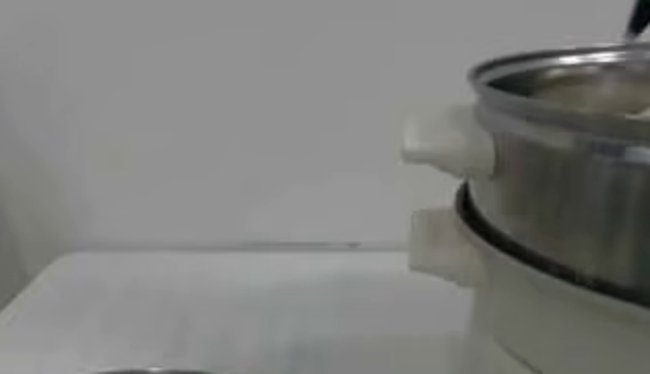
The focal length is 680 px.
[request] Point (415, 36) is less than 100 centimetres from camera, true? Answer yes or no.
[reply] Yes.
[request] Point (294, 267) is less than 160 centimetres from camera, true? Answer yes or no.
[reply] Yes.
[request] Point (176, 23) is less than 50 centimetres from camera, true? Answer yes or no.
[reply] No.
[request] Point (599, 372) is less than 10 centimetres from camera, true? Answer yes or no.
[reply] No.
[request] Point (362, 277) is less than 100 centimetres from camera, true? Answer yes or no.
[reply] Yes.
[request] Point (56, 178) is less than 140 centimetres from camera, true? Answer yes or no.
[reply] Yes.
